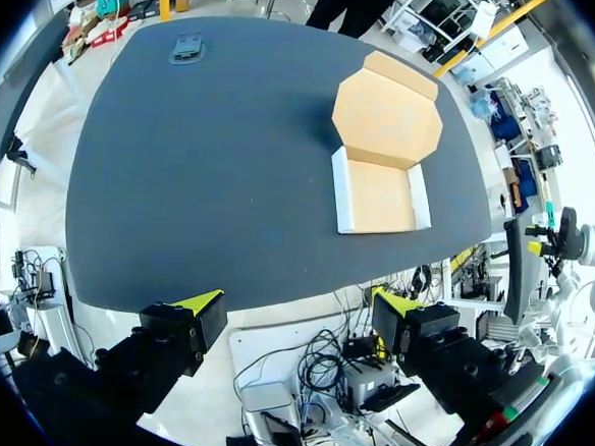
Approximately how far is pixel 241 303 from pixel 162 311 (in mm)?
237

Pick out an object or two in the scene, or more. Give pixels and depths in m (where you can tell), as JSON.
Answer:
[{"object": "box", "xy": [380, 191], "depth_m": 0.390}, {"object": "stand", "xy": [186, 47]}]

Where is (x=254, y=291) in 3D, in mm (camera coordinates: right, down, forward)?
(-63, 101, 299)

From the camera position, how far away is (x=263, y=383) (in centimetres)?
85.3

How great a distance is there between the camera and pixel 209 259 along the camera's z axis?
28.6cm

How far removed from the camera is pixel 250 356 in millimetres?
865

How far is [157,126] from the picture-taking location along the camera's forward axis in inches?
11.11

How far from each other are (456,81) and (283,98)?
14.120ft

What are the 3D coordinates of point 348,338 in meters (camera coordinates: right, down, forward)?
(0.271, 0.618, 1.006)

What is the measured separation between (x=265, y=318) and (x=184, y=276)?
796mm

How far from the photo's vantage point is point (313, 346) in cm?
95.6

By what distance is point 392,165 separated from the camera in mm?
400

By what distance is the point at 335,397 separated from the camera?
875mm

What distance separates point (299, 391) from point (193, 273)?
97.7cm

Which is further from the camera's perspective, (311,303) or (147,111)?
(311,303)

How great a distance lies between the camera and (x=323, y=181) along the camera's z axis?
357 mm

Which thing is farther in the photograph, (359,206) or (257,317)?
(257,317)

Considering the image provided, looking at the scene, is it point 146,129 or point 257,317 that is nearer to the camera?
point 146,129
